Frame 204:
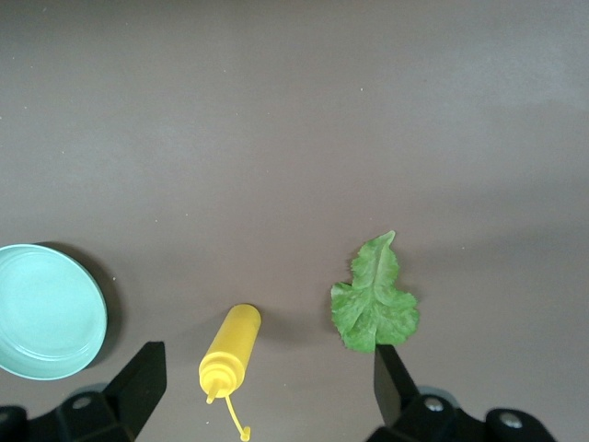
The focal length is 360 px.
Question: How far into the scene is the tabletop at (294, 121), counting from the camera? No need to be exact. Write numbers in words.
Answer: Forty-five centimetres.

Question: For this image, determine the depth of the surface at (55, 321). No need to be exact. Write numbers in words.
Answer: Fifty-one centimetres.

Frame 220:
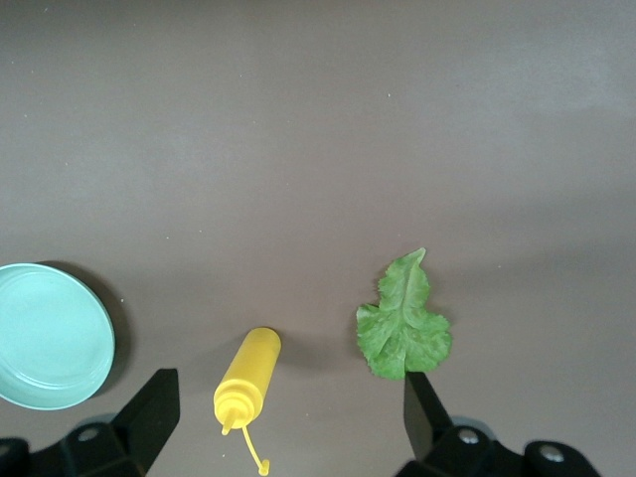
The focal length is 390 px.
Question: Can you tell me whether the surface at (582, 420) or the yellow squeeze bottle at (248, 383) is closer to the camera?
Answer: The yellow squeeze bottle at (248, 383).

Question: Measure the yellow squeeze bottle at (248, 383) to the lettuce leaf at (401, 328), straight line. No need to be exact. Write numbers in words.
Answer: Twenty centimetres.

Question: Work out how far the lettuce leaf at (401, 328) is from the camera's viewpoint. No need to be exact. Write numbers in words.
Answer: Forty-eight centimetres.

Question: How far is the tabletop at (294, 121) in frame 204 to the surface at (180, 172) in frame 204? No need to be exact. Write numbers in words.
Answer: Sixteen centimetres.

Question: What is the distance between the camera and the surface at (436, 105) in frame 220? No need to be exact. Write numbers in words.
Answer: Forty-four centimetres.

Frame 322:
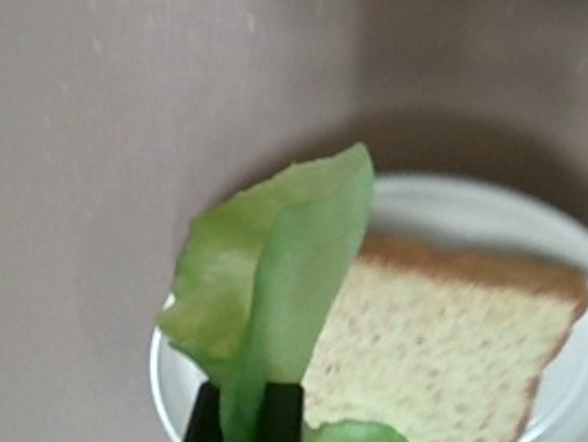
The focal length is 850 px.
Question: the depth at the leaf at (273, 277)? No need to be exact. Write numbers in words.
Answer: Sixteen centimetres.

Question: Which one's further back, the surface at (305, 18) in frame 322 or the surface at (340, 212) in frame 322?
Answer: The surface at (305, 18) in frame 322.

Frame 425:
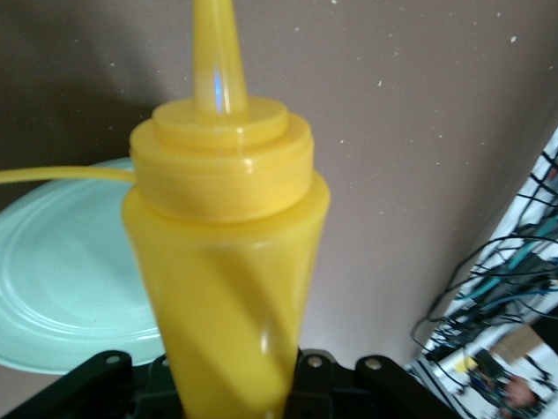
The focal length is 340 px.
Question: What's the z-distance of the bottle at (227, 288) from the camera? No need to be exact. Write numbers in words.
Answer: Seven centimetres.

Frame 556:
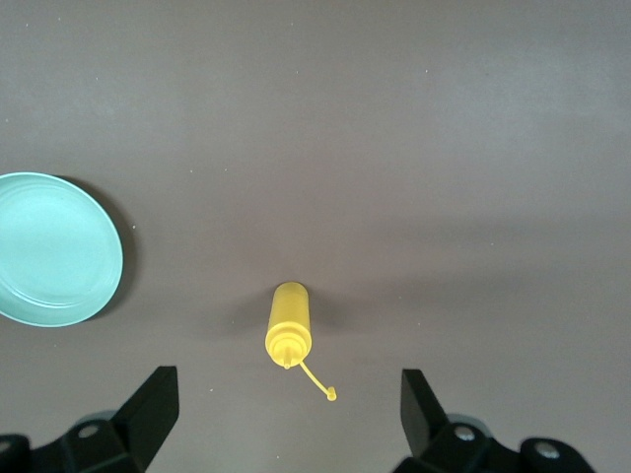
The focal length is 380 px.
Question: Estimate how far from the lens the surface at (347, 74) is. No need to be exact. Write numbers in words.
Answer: Forty-six centimetres.

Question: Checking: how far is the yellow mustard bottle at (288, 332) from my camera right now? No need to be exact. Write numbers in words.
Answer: Thirty-eight centimetres.

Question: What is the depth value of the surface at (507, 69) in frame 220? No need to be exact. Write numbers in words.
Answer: Forty-three centimetres.

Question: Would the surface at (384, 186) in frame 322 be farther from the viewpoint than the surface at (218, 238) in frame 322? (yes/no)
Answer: Yes.

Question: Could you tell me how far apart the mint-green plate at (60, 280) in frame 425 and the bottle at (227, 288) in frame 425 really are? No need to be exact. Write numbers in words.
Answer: Twenty centimetres.

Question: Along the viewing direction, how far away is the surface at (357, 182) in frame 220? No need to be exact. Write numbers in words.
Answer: Forty-six centimetres.

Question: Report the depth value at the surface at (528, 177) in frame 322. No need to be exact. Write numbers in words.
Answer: Thirty-one centimetres.

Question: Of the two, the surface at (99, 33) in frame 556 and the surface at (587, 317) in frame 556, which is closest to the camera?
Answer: The surface at (99, 33) in frame 556.

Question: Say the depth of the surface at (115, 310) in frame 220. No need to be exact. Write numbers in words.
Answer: Fifty centimetres.

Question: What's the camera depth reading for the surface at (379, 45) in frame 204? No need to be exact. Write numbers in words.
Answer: Forty-three centimetres.

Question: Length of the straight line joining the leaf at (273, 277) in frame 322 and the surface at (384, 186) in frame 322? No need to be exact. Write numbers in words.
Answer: Fourteen centimetres.

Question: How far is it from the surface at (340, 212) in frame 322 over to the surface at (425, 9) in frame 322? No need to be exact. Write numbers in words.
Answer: Fourteen centimetres.

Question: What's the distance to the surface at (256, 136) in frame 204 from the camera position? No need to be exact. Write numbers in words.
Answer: Forty-five centimetres.

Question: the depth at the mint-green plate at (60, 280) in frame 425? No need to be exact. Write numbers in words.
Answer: Twenty-two centimetres.

